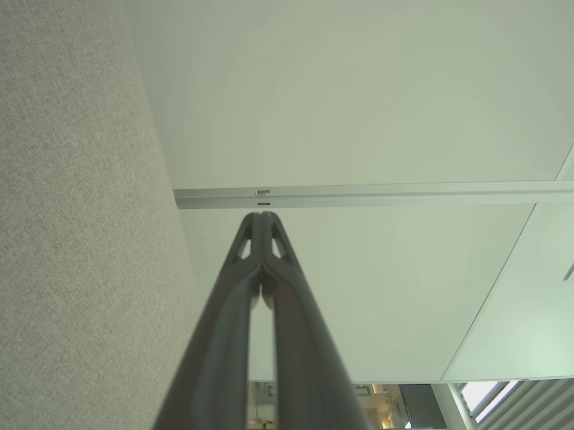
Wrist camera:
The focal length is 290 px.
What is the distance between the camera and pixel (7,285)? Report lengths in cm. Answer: approximately 14.2cm
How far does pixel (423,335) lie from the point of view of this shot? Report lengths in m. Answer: approximately 1.213m
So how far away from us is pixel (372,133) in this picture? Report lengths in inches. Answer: approximately 27.5in
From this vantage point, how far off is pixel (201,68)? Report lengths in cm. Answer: approximately 58.4cm
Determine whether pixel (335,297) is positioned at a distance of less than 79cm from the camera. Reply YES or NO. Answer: NO
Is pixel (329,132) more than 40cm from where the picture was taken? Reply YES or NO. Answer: YES
